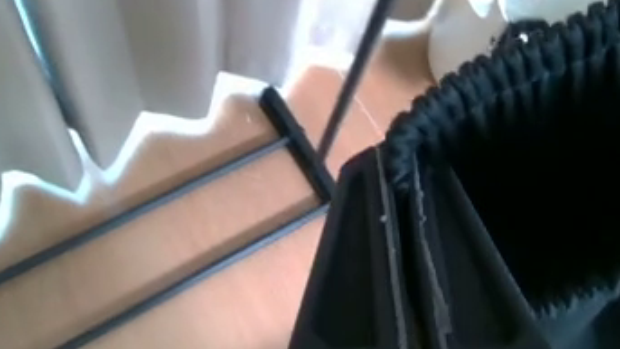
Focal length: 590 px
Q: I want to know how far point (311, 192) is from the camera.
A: 1184 mm
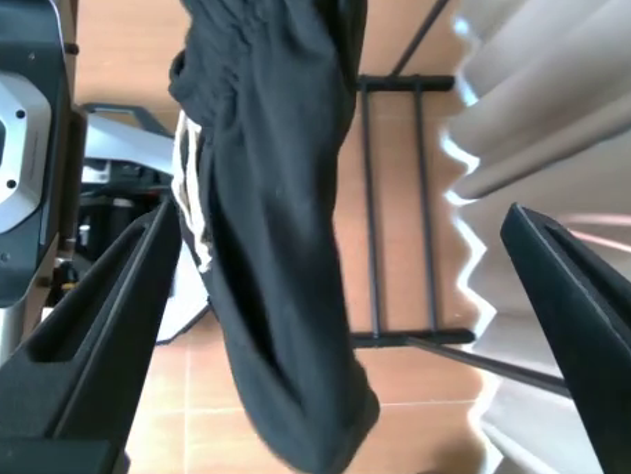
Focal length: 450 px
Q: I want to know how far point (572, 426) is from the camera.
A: 894 mm
